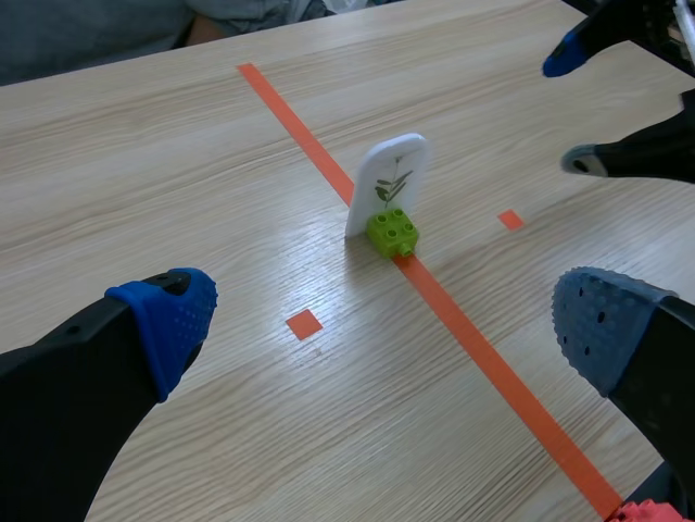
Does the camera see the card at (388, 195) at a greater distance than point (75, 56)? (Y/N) N.
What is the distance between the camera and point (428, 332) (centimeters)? 32 centimeters.
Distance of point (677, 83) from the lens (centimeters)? 53 centimeters.
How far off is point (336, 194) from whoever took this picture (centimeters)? 38 centimeters.
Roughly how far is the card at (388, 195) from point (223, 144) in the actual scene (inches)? 7 inches.
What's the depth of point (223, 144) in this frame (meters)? 0.40 meters.
